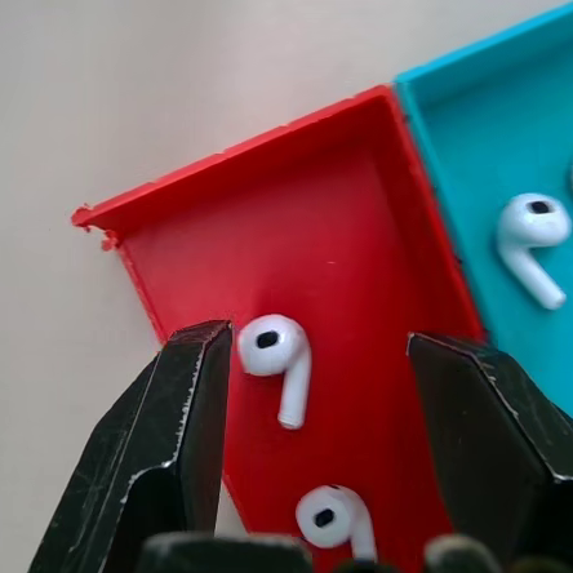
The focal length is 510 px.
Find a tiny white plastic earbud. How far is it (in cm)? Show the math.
Position in the image: (533, 220)
Endpoints: (529, 292), (537, 194)
Span in pixels = √((537 - 529)² + (292 - 194)²) = 98 px
Actual span ≈ 2.3 cm
Depth = focal length · actual span / span in pixels = 510 · 2.3 / 98 = 12.0 cm
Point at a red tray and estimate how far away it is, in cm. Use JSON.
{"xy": [310, 225], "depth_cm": 12.7}
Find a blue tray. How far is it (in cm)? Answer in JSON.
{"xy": [502, 112], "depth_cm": 12.1}
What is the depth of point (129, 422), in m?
0.066
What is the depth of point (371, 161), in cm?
12.4
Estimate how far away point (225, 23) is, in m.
0.127
